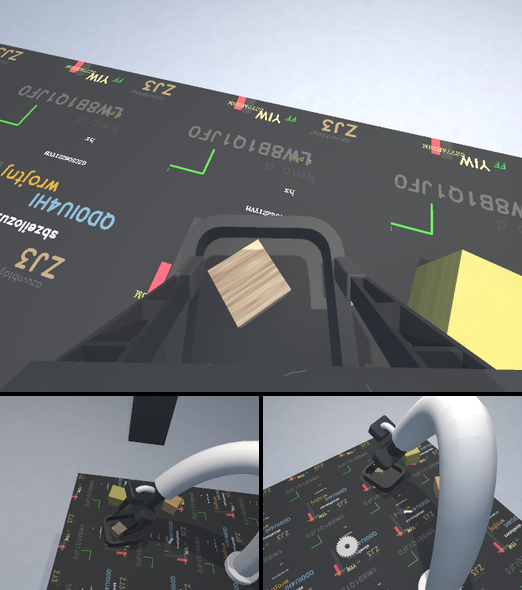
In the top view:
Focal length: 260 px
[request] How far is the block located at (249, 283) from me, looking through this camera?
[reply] 13 cm
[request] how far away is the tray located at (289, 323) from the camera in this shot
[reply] 15 cm
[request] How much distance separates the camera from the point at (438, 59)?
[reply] 146 cm
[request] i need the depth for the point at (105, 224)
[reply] 18 cm
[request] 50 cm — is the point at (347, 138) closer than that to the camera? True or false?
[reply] true
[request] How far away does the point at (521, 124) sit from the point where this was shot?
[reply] 125 cm
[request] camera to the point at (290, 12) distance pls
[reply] 168 cm
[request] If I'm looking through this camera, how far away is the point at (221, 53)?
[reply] 148 cm
